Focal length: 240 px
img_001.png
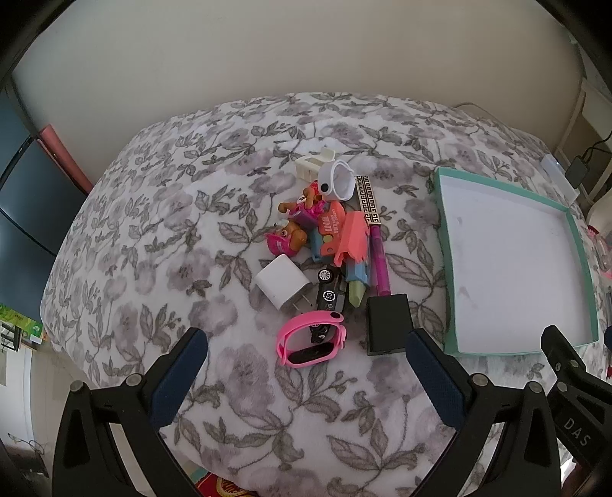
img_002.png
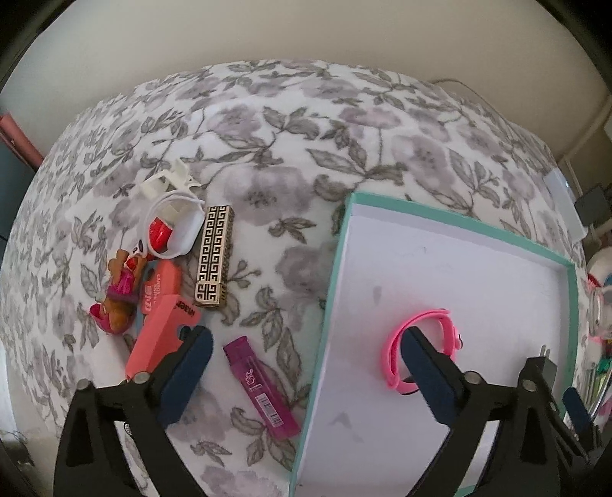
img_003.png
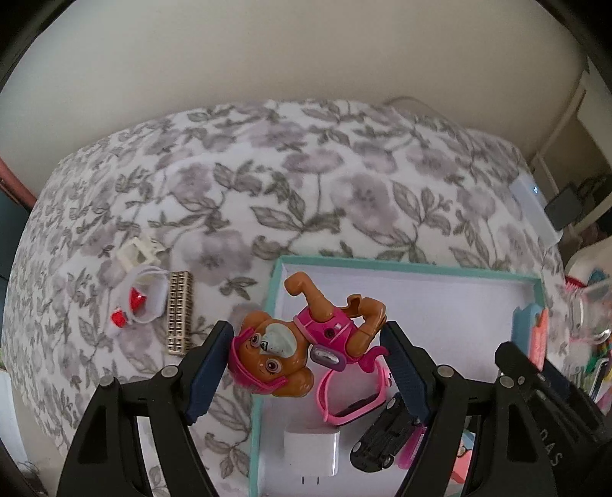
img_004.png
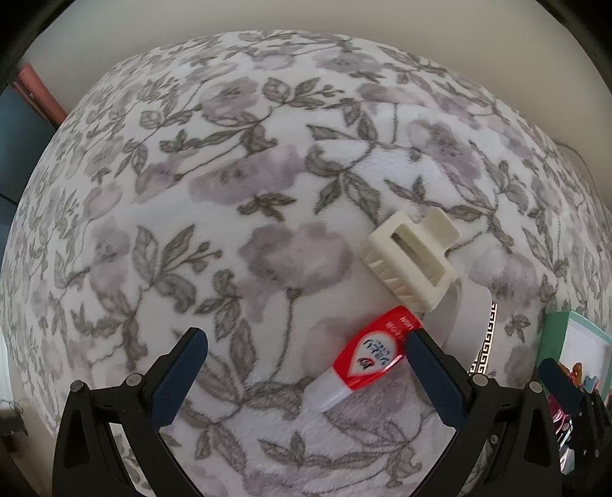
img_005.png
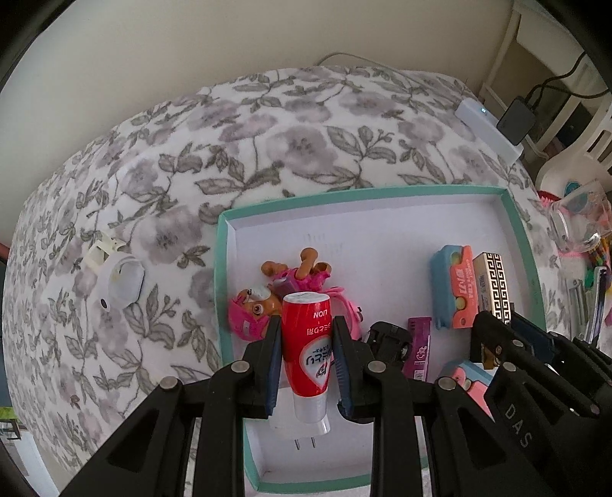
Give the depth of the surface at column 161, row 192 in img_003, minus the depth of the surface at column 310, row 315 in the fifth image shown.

16.0 cm

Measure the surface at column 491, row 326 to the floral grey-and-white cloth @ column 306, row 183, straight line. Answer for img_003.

Approx. 25.3 cm

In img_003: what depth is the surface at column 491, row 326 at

Approx. 18.0 cm

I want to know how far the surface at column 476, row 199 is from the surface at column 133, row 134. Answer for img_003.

Approx. 62.2 cm

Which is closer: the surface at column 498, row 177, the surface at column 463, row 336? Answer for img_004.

The surface at column 463, row 336

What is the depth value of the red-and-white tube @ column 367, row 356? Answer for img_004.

Approx. 11.1 cm

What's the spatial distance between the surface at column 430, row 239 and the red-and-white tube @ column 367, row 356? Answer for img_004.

Approx. 7.3 cm

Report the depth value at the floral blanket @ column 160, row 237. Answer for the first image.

Approx. 31.7 cm

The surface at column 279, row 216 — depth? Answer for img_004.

Approx. 14.9 cm

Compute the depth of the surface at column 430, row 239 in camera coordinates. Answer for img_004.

Approx. 12.0 cm

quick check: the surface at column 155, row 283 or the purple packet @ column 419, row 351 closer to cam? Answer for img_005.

The purple packet @ column 419, row 351

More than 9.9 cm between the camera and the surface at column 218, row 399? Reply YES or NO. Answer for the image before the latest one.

YES

